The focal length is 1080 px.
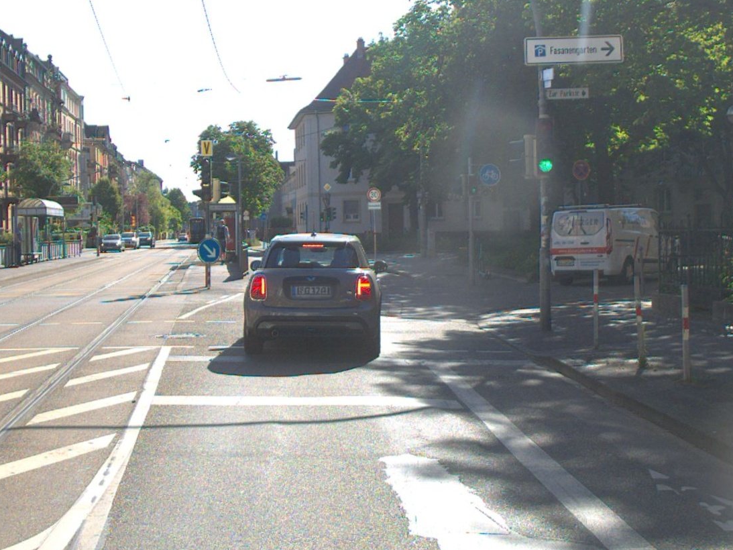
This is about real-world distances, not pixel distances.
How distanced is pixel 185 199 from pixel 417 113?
11060 millimetres

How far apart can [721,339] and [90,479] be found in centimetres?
945

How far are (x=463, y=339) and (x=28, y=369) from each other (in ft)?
20.4

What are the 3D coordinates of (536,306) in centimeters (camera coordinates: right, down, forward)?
(333, 58, 2142)

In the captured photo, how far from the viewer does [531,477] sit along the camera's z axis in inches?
279

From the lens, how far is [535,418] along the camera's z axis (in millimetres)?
9223

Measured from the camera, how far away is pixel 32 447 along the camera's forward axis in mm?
7547

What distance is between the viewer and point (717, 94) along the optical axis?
41590 mm

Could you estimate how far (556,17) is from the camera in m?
24.6

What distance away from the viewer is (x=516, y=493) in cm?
661

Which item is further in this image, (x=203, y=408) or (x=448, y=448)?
(x=203, y=408)

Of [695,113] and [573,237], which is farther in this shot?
[695,113]

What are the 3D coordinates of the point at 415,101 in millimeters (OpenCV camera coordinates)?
(1644, -5535, 36215)

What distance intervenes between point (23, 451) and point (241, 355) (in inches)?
228

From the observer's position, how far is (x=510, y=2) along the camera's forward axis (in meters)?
33.5

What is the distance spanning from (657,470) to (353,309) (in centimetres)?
575

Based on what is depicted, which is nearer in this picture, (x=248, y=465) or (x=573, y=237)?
(x=248, y=465)

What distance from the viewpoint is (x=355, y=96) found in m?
74.0

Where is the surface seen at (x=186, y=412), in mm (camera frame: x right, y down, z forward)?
(-1525, 1101, 9126)

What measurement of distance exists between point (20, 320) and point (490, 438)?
12355 mm

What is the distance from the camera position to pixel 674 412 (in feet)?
29.8

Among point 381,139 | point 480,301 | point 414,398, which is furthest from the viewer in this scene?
point 381,139

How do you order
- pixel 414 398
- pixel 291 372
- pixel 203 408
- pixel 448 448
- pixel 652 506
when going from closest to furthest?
pixel 652 506 → pixel 448 448 → pixel 203 408 → pixel 414 398 → pixel 291 372
